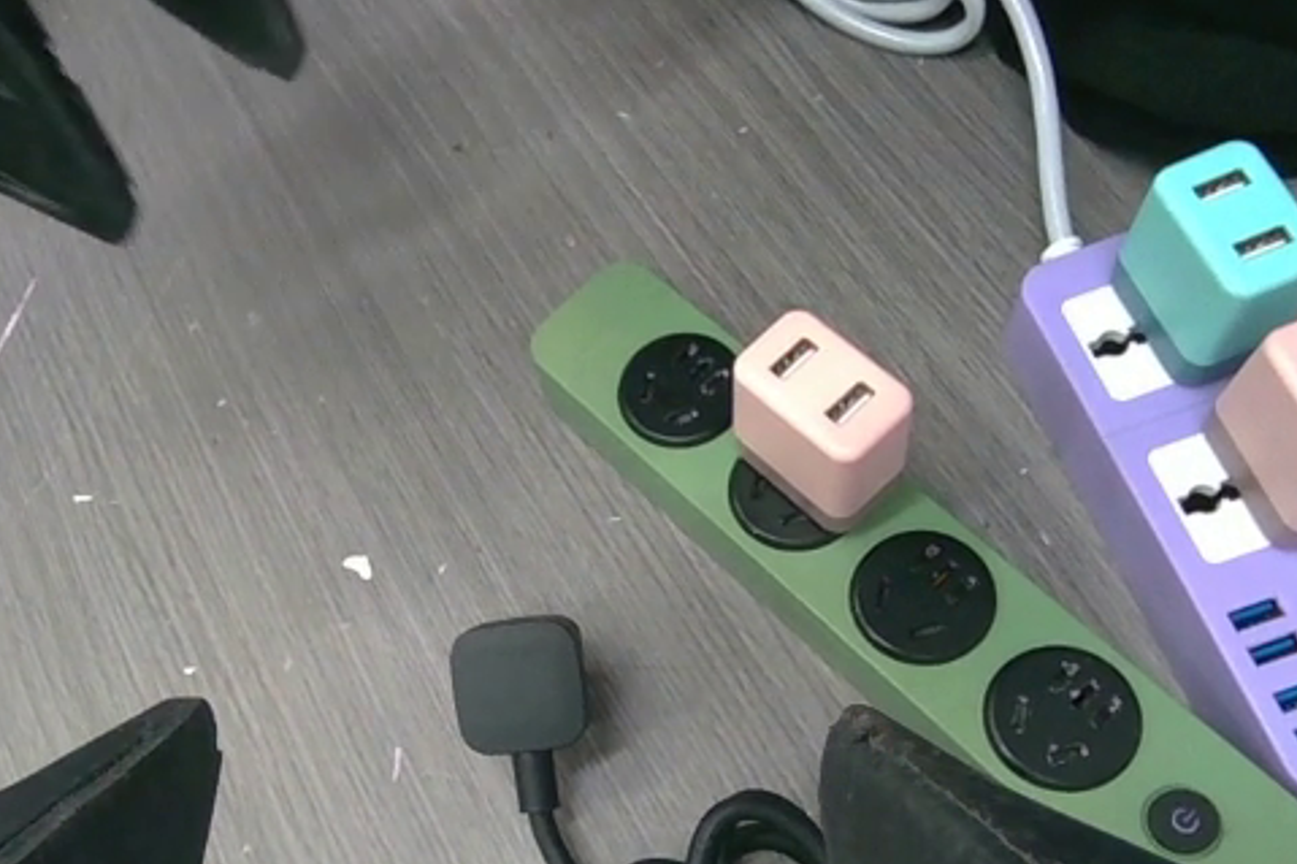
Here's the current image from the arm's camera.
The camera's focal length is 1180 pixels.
Turn the photo upside down with a half-turn. Is the pink plug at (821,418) then to the left or right of the teal charger?
[A] left [B] right
Answer: B
If the picture were mirrored vertically, on which side of the green power strip would the teal charger show up, right or left?
[A] right [B] left
Answer: A
If y increases upward from the bottom of the image, is the y of the teal charger minus the y of the green power strip negative or positive?
[A] negative [B] positive
Answer: B
Of the two upright gridlines in a rule-of-thirds overlay, which one, right or left, is more distant from the green power strip?
[A] left [B] right
Answer: A
